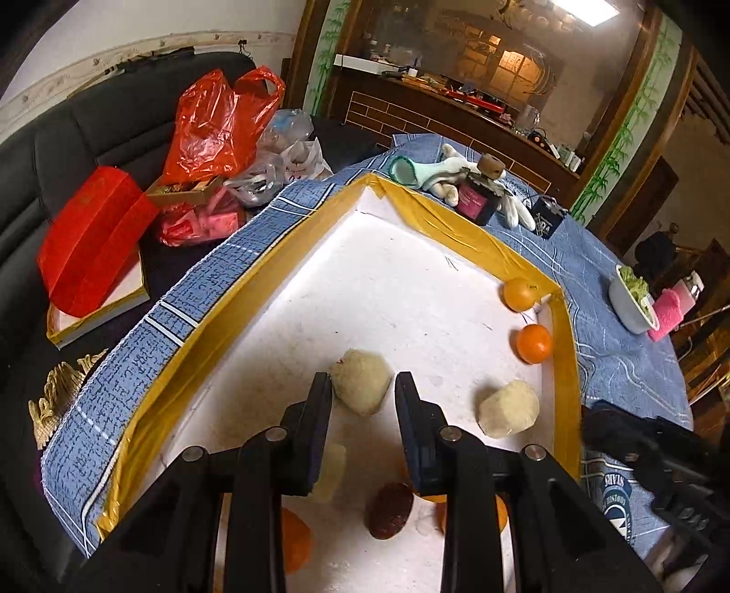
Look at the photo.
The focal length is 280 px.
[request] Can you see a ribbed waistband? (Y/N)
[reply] N
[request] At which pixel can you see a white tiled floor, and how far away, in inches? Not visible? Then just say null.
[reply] null
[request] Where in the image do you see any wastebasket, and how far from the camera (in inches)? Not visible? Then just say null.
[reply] null
